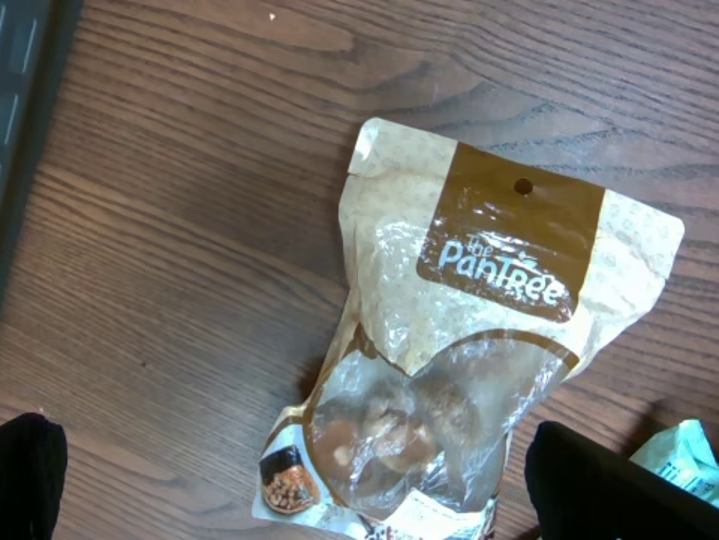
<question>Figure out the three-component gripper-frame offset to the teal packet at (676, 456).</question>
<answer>right: 181mm / down: 105mm / forward: 94mm</answer>
